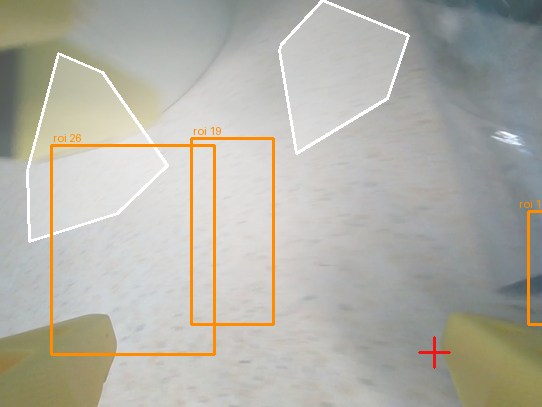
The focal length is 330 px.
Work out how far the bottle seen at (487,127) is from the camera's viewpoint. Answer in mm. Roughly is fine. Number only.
154
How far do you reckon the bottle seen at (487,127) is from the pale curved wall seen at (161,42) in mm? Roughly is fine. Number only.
237
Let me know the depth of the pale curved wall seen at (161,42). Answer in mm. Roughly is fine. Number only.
262
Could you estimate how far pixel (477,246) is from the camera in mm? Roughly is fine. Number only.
131
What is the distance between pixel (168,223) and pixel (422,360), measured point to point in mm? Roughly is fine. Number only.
167
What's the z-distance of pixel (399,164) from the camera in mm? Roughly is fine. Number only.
165
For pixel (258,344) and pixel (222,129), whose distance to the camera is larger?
pixel (222,129)
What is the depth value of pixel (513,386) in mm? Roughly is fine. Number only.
68
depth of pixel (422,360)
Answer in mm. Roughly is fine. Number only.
121
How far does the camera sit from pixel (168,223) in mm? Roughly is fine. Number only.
223
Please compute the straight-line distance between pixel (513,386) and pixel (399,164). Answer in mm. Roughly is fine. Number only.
115
